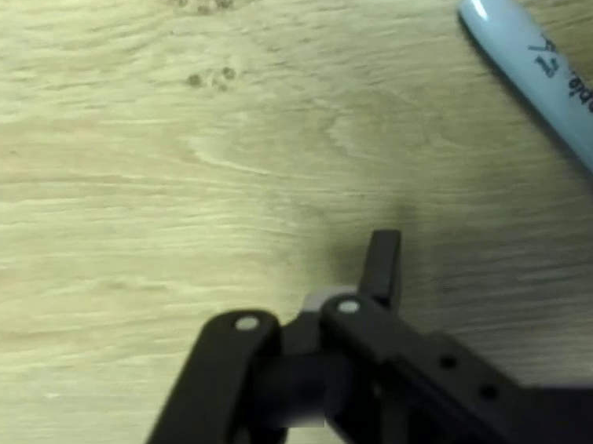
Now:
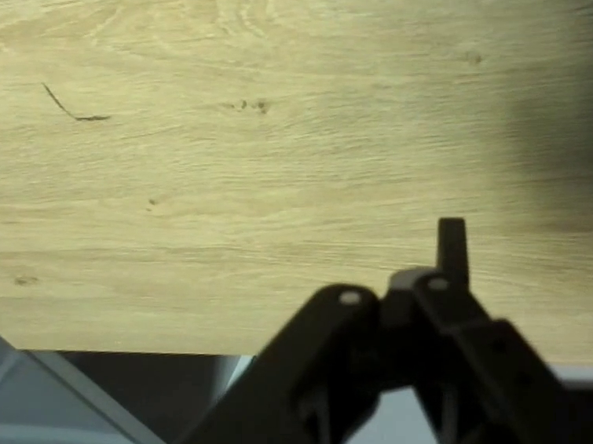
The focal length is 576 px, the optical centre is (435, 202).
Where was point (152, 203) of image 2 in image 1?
out of view
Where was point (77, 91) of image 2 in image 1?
out of view
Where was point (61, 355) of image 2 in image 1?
out of view
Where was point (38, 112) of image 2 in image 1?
out of view
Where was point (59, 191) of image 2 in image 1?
out of view
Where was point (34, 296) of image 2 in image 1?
out of view
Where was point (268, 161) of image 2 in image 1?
out of view
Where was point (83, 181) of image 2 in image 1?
out of view
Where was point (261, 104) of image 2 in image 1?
out of view
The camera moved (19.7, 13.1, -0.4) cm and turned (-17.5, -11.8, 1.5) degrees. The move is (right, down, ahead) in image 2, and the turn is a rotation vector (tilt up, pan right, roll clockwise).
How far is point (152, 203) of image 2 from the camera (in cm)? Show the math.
Same point in image 1: out of view, so can't triangulate
Depth by eye ≈ 39.6 cm
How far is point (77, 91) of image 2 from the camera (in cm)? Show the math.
Same point in image 1: out of view, so can't triangulate
Depth by eye ≈ 33.9 cm
